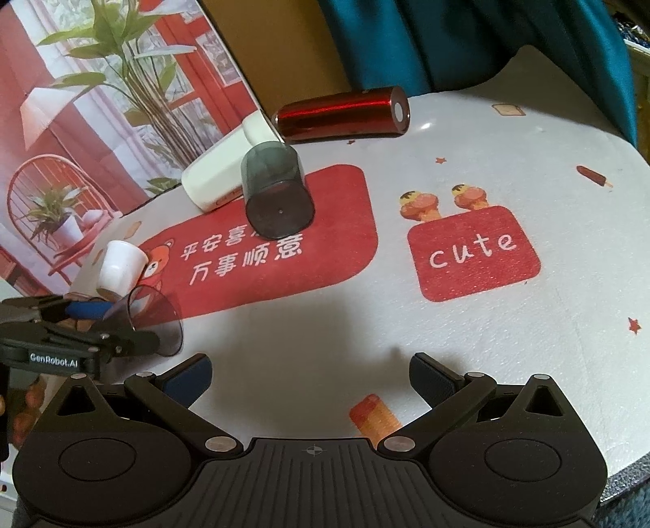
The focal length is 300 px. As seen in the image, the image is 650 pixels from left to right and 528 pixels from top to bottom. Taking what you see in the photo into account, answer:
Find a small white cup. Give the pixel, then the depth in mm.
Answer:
[122, 264], 319 mm

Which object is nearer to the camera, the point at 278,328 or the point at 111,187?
the point at 278,328

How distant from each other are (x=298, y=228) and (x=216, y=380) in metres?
0.156

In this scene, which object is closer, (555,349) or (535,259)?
(555,349)

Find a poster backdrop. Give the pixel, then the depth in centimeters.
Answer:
(81, 122), 50.1 centimeters

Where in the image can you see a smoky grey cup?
(276, 191)

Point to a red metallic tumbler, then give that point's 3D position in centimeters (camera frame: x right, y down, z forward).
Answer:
[341, 114], at (3.3, -21.5, 34.2)

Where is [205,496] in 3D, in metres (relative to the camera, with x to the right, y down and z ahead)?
(-0.019, 0.037, 0.040)

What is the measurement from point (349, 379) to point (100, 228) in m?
0.906

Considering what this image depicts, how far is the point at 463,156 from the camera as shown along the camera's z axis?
0.276 meters

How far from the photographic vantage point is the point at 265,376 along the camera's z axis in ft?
0.693

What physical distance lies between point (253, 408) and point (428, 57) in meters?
0.495

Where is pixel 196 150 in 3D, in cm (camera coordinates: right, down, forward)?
(-29.2, -32.7, 65.0)

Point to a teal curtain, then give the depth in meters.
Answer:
(447, 41), 0.301 meters

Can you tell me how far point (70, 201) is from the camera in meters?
0.650

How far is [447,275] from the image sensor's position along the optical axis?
20.5 centimetres

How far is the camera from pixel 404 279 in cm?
21.7

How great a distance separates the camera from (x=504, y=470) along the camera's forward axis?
0.136 ft

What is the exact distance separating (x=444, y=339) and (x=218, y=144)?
0.320 meters

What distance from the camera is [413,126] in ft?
1.120

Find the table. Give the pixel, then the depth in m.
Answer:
(508,345), 0.159 m

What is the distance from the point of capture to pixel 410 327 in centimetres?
19.3

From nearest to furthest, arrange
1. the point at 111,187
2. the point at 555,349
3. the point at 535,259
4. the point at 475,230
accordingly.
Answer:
the point at 555,349 → the point at 535,259 → the point at 475,230 → the point at 111,187
